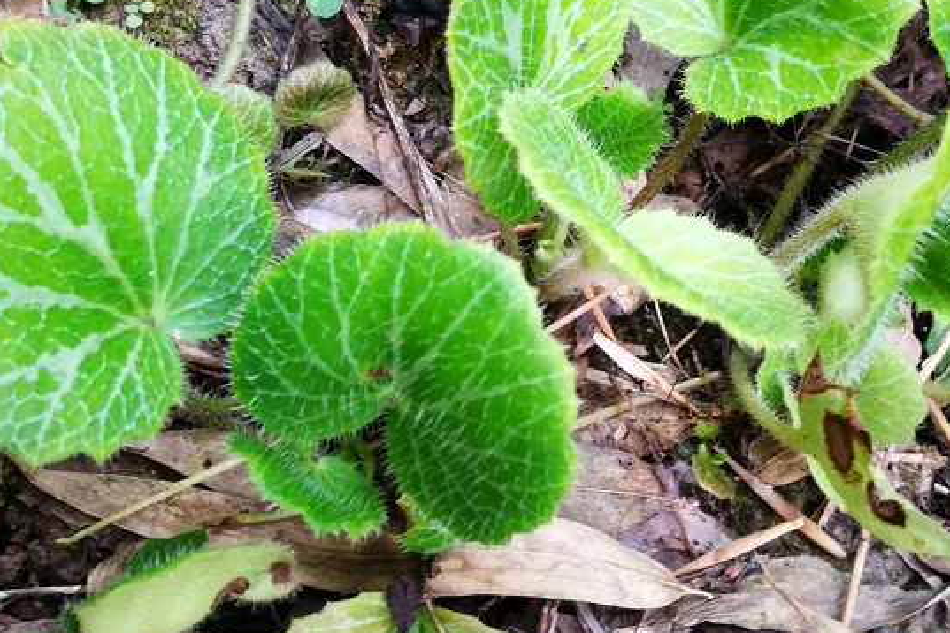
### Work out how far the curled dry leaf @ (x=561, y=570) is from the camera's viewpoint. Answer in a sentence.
It's roughly 17.8cm from the lens.

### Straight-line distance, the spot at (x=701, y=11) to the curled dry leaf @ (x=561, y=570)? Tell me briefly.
Somewhere around 9.0cm.

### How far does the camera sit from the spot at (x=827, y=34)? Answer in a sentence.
It's 16.9cm away.

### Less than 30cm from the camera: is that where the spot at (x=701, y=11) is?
yes

